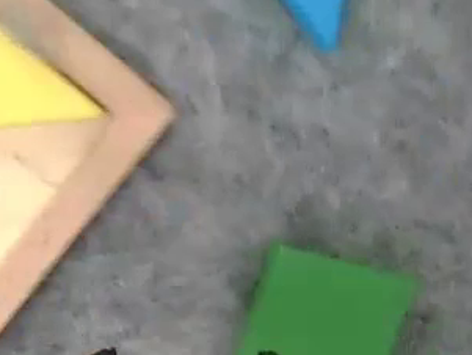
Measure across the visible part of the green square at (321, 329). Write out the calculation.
Actual size ≈ 3.7 cm
Endpoints: (247, 311), (393, 348)
Size in the image = √((393 − 247)² + (348 − 311)²) = 151 px
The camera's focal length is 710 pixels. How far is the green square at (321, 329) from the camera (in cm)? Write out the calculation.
Distance = focal length × actual size ÷ size in the image = 710 × 3.7 ÷ 151 = 17.4 cm
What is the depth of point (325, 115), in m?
0.17
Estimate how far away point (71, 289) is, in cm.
17.3
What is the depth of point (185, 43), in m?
0.16
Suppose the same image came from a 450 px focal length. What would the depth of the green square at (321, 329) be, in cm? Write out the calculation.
Distance = focal length × actual size ÷ size in the image = 450 × 3.7 ÷ 151 = 11.0 cm
